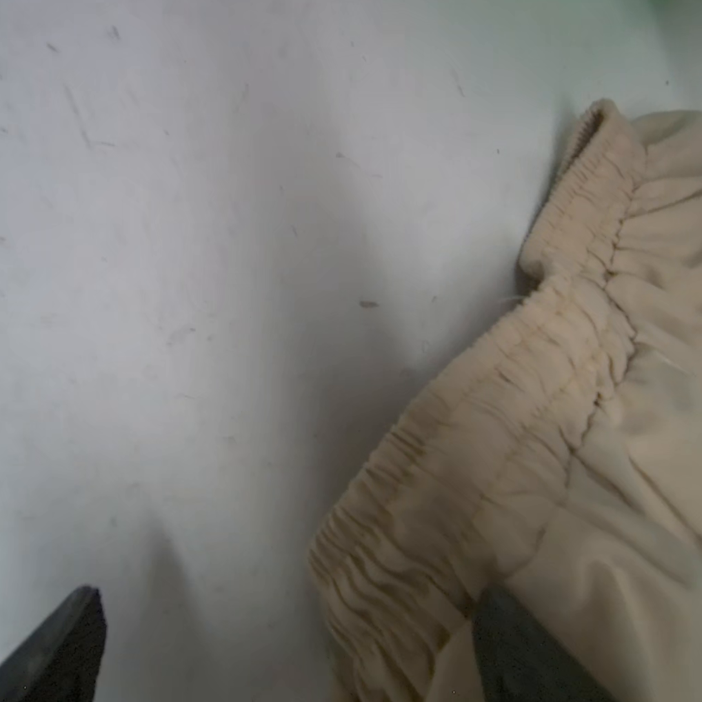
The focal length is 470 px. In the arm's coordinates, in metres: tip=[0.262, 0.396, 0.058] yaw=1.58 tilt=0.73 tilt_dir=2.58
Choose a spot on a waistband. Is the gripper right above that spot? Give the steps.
Waistband: pixel (565, 367)
Going straight down, the gripper lands at: (216, 546)
Gap right in the image ≈ 0.098 m
Gap up in the image ≈ 0.049 m
Image right, in the arm's axes = (cos(yaw), sin(yaw)) = (cos(1.58), sin(1.58)) = (-0.009, 1.000)
Image up, in the arm's axes = (-sin(yaw), cos(yaw)) = (-1.000, -0.009)
Move = gap right × image right + gap up × image up = 0.098 × (-0.009, 1.000) + 0.049 × (-1.000, -0.009) = (-0.050, 0.098) m
Goal = tip + move = (0.262, 0.396) + (-0.050, 0.098) = (0.212, 0.494) m
Distance to move = √((-0.050)² + 0.098²) = 0.110 m
Lined up (within 0.02 m)? 0.110 ≥ 0.02, so no
